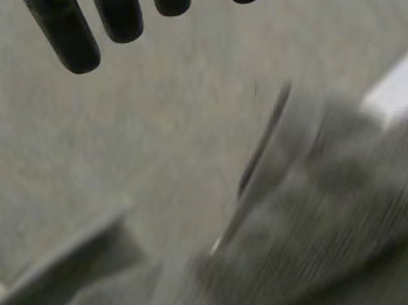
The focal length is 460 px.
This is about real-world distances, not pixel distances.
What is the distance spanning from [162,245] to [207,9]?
278mm

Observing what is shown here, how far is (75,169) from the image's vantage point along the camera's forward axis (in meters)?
0.530

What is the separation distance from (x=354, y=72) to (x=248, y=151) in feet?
0.545

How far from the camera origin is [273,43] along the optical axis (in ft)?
1.774

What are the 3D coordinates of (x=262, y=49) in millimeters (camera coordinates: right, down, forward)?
(69, -121, 540)

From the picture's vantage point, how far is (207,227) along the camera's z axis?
557 millimetres

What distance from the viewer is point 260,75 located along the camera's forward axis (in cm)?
54.3

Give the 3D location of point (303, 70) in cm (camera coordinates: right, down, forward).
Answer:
(12.0, -9.9, 54.9)

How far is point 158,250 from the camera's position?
0.553 metres

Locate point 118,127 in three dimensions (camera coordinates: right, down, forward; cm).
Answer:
(-9.4, -2.7, 53.1)

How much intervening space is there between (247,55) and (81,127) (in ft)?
0.672

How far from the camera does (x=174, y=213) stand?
1.804 ft

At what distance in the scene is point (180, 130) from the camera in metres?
0.539

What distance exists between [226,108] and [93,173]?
0.169 meters

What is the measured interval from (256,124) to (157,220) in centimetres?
16.4

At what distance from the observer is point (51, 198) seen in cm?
53.1

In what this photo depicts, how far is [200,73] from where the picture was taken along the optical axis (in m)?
0.534

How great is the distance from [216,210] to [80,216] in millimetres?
157
